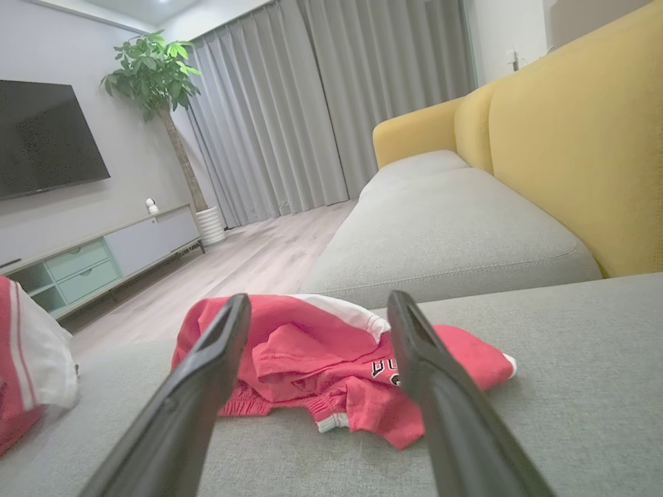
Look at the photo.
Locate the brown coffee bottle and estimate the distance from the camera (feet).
Not in this picture.
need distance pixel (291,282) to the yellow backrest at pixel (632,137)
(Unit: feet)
4.9
